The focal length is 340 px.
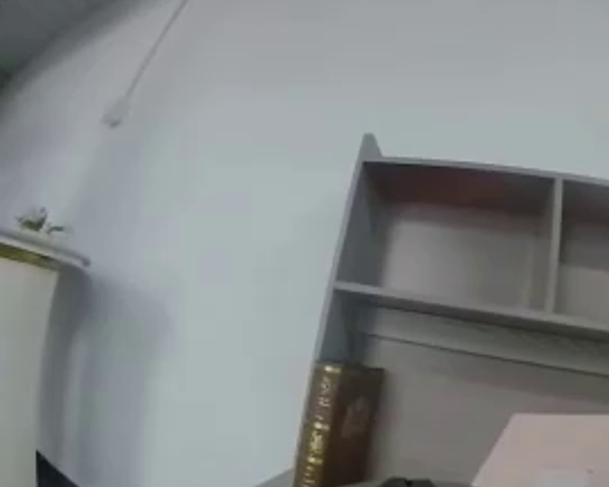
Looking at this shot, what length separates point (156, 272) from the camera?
0.90 metres

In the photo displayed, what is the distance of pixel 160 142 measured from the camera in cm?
109.1

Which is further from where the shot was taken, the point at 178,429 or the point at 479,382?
the point at 178,429

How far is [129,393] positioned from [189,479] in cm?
28.3

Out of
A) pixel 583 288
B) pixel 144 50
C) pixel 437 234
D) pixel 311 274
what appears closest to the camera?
pixel 583 288

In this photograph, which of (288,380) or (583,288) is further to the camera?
(288,380)

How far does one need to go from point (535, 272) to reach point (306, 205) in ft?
1.57

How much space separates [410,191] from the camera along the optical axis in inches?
23.26

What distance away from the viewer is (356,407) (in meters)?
0.45

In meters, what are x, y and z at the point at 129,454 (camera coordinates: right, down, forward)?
(-0.487, 0.512, 0.771)

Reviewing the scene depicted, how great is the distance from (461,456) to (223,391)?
50.0 cm

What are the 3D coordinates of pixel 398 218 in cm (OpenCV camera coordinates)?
(17.3, -5.0, 62.6)

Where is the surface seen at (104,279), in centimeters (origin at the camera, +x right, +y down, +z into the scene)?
(-60.2, 8.6, 100.7)

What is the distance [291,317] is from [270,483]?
0.31 metres

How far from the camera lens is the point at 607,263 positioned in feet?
1.40

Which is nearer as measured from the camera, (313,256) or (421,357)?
(421,357)

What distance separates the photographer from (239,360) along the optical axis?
69.9 cm

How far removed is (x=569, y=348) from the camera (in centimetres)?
40.3

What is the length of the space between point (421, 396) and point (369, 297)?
0.19 m

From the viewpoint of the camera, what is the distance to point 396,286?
58.4cm

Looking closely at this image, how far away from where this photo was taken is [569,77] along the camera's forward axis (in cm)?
59.3

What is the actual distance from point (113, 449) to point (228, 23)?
4.580ft

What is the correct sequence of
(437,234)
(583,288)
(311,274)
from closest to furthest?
(583,288) → (437,234) → (311,274)
